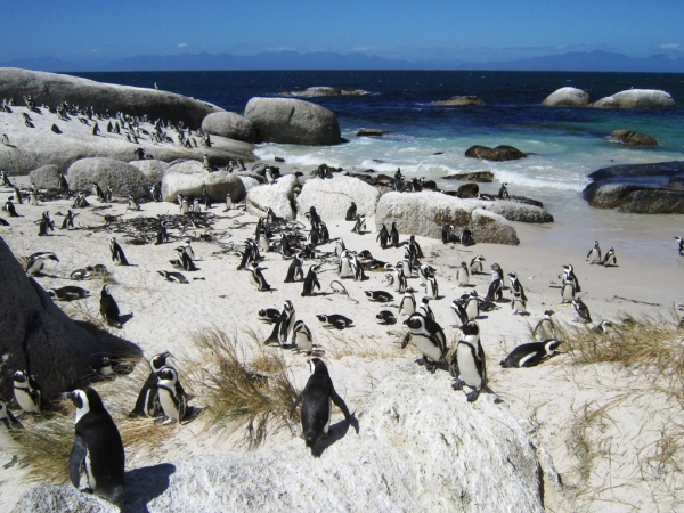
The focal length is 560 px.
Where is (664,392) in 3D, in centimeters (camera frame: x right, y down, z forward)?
(247, 105, 431)

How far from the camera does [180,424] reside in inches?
180

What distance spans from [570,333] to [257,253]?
6.81 m

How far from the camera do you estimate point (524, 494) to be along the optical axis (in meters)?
3.67

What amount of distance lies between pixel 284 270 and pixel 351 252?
1.67m

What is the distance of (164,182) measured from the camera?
1700cm

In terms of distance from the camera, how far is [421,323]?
4707mm

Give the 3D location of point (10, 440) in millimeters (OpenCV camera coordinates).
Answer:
(-2660, 1479, 4512)

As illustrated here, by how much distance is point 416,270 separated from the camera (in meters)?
11.4

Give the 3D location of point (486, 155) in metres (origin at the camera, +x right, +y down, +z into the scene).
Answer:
(6.49, -4.54, 25.30)

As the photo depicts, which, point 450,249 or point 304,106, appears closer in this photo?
point 450,249

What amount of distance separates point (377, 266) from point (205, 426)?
758 cm

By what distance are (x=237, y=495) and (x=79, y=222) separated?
1216cm

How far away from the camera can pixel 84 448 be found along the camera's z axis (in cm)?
338

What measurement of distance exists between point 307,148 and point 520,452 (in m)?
25.5

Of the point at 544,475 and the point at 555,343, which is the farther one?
the point at 555,343

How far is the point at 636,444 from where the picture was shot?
4016mm

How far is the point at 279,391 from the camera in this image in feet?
14.9

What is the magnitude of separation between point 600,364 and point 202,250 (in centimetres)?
935

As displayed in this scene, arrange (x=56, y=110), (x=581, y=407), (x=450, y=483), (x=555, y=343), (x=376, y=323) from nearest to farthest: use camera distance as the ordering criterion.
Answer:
(x=450, y=483) < (x=581, y=407) < (x=555, y=343) < (x=376, y=323) < (x=56, y=110)

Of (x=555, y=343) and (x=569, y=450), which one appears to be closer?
(x=569, y=450)

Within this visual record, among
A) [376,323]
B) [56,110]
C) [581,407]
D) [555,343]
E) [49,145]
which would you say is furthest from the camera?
[56,110]

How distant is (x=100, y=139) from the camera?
21.4 m
